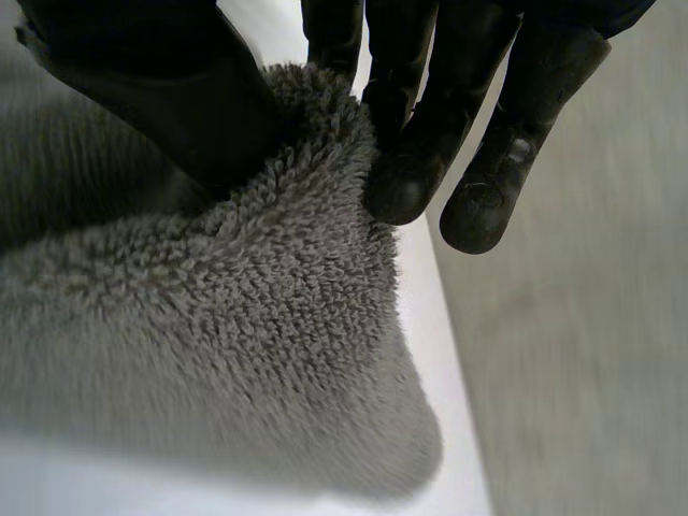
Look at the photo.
How far off is pixel [507, 318] from whoever took this picture?
A: 592 mm
B: 343 mm
C: 1021 mm
A: 592 mm
In terms of depth, which comes first from the camera: pixel [538, 211] or pixel [548, 484]?
A: pixel [548, 484]
B: pixel [538, 211]
A: pixel [548, 484]
What's the camera depth reading for pixel [684, 256]?
A: 138 mm
B: 502 mm
C: 264 mm
B: 502 mm
Estimate the real-world distance between pixel [684, 256] and pixel [667, 314].
A: 46 mm
B: 73 mm
B: 73 mm
What distance is pixel [667, 314] from the camera at?
A: 306 mm
B: 498 mm
C: 811 mm
D: 1321 mm
B: 498 mm
Camera-to-pixel [631, 101] range?
A: 891 mm
B: 364 mm
C: 570 mm
C: 570 mm
Could you tell me how far apart pixel [528, 416] and pixel [631, 101] really are?
A: 447 mm
B: 220 mm
A: 447 mm
